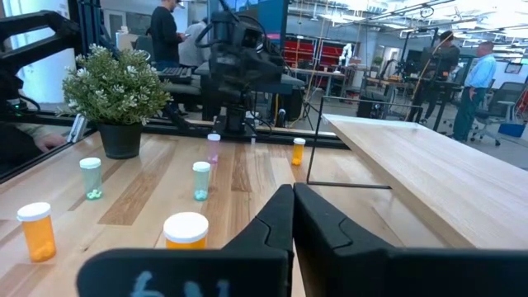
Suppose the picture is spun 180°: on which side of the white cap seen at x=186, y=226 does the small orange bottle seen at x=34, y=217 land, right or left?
Right
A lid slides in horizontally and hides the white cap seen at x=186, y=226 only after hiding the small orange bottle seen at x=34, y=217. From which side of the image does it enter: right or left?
Left
